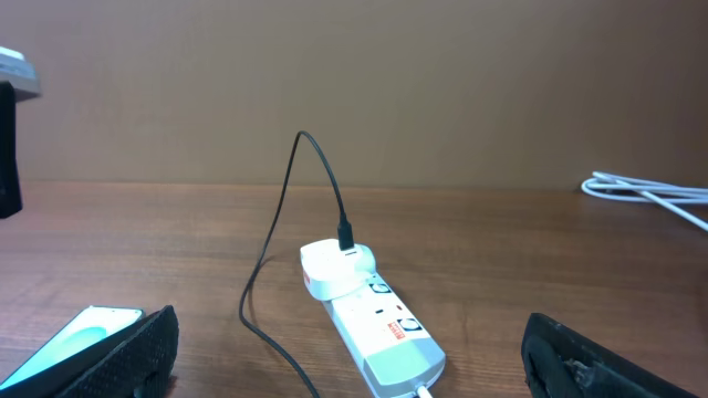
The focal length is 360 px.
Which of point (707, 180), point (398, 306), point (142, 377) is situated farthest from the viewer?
point (707, 180)

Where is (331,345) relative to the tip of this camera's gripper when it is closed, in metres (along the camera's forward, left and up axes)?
(0.230, 0.017, -0.099)

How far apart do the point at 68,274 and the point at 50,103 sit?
39.9cm

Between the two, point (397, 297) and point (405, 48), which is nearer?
point (397, 297)

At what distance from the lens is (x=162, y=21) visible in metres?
0.566

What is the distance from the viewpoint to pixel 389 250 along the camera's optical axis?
0.464 meters

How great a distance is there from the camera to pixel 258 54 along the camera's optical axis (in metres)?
0.574

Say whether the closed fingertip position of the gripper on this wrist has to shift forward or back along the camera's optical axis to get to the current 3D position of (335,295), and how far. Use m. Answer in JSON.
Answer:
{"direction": "forward", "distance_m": 0.243}

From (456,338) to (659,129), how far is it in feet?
1.676

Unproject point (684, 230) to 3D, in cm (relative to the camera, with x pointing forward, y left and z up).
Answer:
(48.9, -45.9, -4.5)

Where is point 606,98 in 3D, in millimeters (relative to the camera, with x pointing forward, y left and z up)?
(548, -395, 153)

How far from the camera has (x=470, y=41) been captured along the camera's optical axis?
0.533m

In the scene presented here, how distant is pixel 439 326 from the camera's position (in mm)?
343

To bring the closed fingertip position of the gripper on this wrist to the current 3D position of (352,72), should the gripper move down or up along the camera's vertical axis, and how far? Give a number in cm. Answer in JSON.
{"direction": "up", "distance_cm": 23.4}

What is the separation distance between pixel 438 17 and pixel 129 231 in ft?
1.808

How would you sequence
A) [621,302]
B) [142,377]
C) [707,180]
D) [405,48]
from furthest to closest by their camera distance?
[707,180], [405,48], [621,302], [142,377]

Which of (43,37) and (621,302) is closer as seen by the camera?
(621,302)

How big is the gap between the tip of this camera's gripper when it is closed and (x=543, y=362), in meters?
0.048

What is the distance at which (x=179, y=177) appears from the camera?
0.688 metres

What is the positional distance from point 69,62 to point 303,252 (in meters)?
0.561

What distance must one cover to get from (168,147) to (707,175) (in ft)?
3.038

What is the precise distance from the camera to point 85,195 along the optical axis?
650 mm

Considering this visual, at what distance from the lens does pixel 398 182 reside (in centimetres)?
64.7

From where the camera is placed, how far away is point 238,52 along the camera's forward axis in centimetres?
57.5

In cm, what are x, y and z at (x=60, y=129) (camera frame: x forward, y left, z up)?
(66.9, 54.7, 12.8)

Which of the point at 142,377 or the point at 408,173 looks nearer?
the point at 142,377

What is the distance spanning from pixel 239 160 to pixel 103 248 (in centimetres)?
25.9
